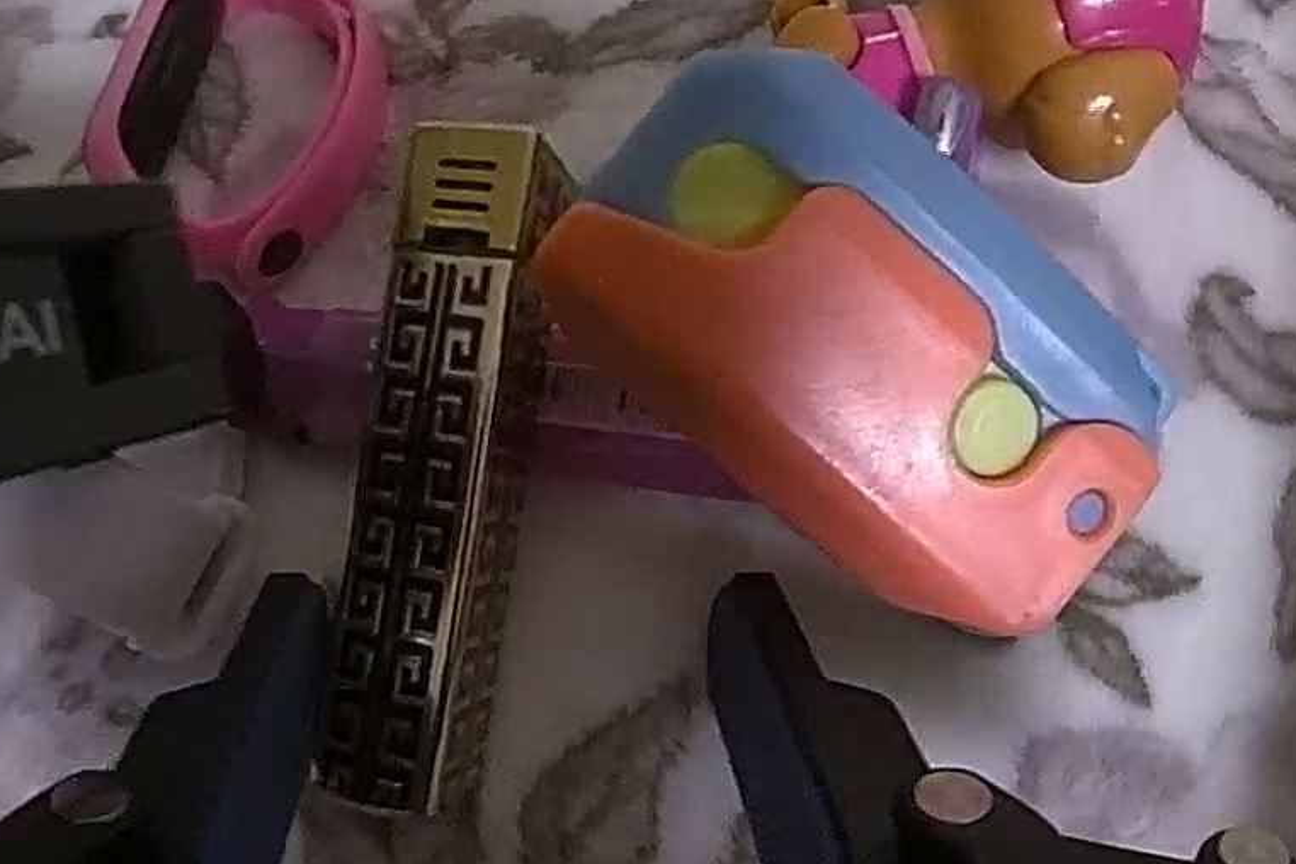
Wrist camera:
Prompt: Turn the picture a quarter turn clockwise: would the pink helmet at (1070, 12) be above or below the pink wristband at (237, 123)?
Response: Below

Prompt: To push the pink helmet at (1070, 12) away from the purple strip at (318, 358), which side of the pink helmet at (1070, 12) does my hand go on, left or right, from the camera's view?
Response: Left

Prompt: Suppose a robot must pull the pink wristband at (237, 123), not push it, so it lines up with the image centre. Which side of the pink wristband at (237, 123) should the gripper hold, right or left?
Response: Right

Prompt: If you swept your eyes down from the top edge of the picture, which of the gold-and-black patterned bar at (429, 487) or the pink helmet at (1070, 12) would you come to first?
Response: The pink helmet

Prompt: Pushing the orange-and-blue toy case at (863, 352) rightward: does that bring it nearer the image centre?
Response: No

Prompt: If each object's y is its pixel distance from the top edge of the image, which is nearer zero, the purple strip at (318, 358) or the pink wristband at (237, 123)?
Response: The pink wristband

